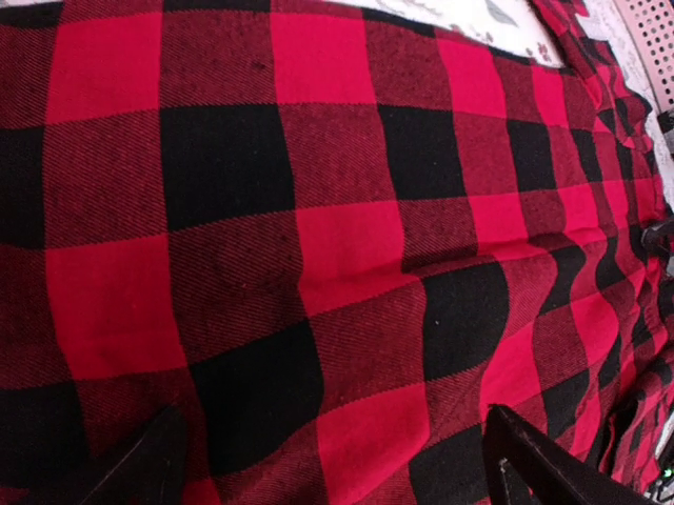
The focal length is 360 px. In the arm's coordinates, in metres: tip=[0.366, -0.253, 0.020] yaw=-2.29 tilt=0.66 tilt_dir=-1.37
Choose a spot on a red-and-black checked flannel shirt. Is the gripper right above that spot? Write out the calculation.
Red-and-black checked flannel shirt: pixel (326, 228)
Going straight down, the gripper lands at: (315, 411)
Gap right in the image ≈ 0.005 m
Gap up in the image ≈ 0.059 m
Image right, in the arm's axes = (cos(yaw), sin(yaw)) = (cos(-2.29), sin(-2.29)) = (-0.659, -0.752)
Image up, in the arm's axes = (-sin(yaw), cos(yaw)) = (0.752, -0.659)
Move = gap right · image right + gap up · image up = 0.005 · (-0.659, -0.752) + 0.059 · (0.752, -0.659) = (0.041, -0.043) m
New position = tip + move = (0.366, -0.253) + (0.041, -0.043) = (0.407, -0.296) m
Length of the move = √(0.041² + (-0.043)²) = 0.059 m
Lined up (within 0.02 m)? 0.059 ≥ 0.02, so no
